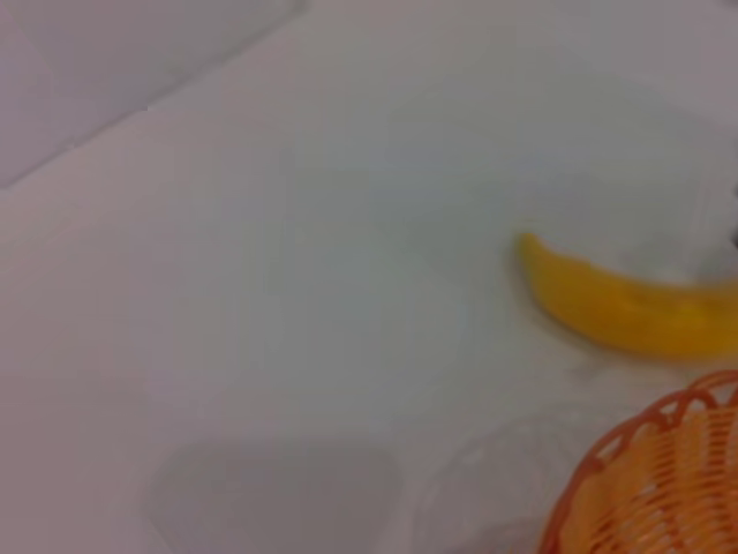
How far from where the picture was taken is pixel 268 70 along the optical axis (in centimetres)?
55.2

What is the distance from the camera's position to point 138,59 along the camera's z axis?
47.6 centimetres

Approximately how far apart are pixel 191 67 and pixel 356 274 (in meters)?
0.230

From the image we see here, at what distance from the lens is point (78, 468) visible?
0.310 metres

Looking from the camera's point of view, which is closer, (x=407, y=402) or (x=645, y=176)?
(x=407, y=402)

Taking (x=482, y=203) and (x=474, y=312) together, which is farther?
(x=482, y=203)

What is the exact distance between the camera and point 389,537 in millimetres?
304

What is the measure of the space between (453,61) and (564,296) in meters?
0.280

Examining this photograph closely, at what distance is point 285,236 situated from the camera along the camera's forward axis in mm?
427

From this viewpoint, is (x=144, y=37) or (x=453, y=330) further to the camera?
(x=144, y=37)

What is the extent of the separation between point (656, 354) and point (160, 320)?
0.877ft

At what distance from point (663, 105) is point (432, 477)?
0.405 m

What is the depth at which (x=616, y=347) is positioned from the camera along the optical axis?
39.3 cm

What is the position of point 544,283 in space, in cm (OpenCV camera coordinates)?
(10.4, 0.2, 39.8)

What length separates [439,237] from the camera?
1.448 ft

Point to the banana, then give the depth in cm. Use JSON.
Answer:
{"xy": [623, 305], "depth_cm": 38.0}

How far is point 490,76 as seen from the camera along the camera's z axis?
0.582 m

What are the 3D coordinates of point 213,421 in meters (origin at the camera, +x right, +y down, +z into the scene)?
(-0.070, 0.067, 0.333)

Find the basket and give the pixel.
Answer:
[663,485]
